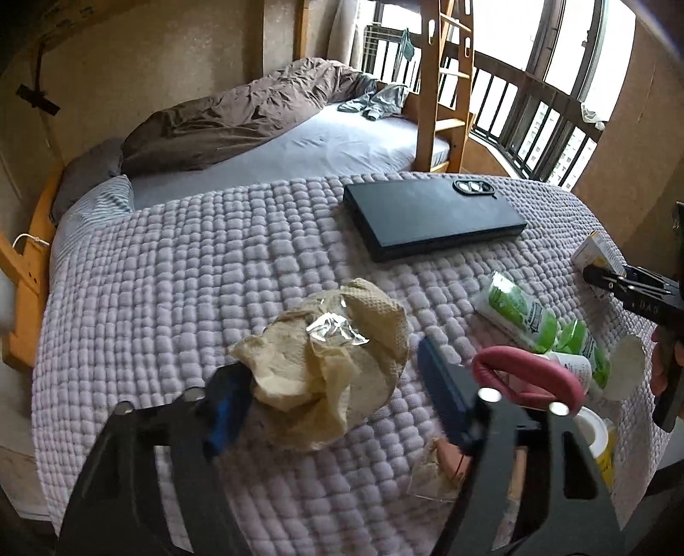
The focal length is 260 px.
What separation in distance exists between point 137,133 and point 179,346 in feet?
5.095

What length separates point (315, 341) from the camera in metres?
0.090

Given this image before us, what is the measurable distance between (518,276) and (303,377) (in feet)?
0.597

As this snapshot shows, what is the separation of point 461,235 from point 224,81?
229.5 cm

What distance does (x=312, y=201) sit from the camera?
0.198 meters

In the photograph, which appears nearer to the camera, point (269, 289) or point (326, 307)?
point (326, 307)

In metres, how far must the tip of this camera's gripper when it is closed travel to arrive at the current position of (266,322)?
0.042

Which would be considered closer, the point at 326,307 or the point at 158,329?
the point at 326,307

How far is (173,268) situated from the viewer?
15.5cm

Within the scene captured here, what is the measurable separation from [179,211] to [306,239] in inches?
4.49

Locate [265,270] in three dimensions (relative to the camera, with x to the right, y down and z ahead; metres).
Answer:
(-0.045, -0.006, 0.159)

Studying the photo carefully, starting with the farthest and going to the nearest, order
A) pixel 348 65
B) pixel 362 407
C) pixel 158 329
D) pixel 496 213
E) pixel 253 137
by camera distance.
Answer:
pixel 348 65
pixel 253 137
pixel 496 213
pixel 158 329
pixel 362 407

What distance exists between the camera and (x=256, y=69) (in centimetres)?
155.4

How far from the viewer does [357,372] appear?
0.295 feet

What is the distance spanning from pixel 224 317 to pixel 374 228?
0.351ft

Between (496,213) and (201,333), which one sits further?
(496,213)

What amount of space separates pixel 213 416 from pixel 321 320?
0.172 ft

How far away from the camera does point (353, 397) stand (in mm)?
87

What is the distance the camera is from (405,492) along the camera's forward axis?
92 mm

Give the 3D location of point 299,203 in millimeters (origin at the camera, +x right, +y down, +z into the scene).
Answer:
(-30, -58, 196)

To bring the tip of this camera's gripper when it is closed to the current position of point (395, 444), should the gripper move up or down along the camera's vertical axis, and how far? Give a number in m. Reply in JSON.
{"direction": "down", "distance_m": 0.044}

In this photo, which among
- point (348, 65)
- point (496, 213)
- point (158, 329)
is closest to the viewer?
point (158, 329)

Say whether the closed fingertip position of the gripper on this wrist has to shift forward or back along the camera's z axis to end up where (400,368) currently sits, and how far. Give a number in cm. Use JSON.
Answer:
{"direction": "back", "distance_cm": 3.5}

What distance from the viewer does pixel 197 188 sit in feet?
2.774

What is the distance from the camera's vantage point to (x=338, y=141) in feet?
3.630

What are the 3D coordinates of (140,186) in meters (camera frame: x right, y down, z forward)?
(-0.860, -0.404, 0.847)

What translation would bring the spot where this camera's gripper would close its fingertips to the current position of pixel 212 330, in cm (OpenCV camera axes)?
(-7.1, -0.6, 0.4)
